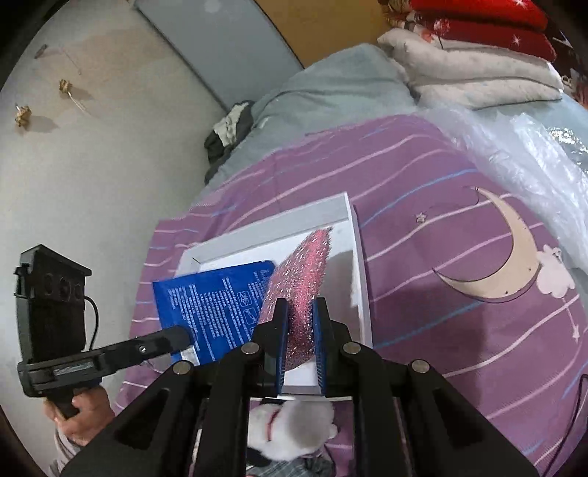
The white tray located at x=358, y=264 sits 0.180 m from the camera.
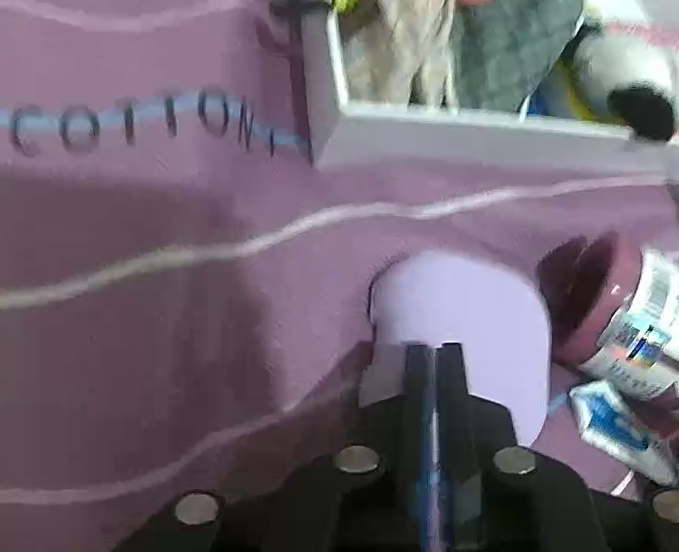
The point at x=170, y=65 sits 0.132 m from the camera.
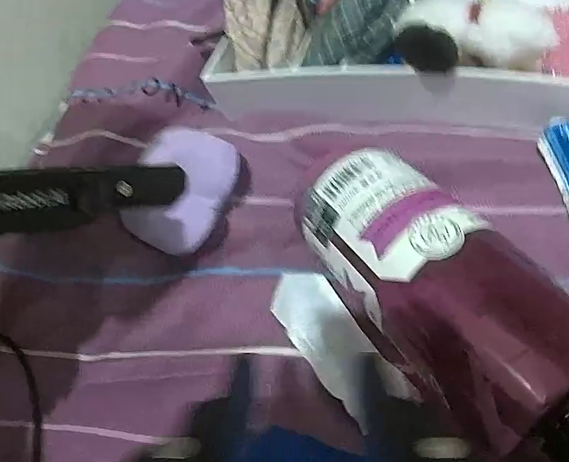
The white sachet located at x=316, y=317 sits 0.171 m from the camera.
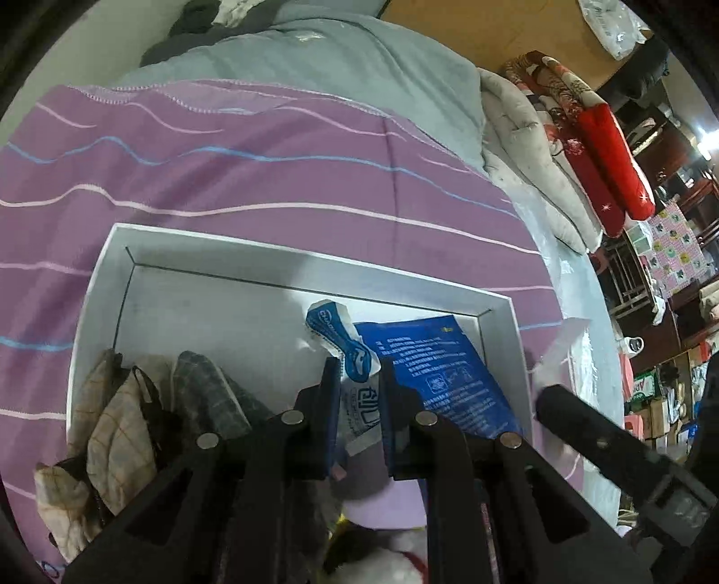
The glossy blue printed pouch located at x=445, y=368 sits 0.158 m from the camera.
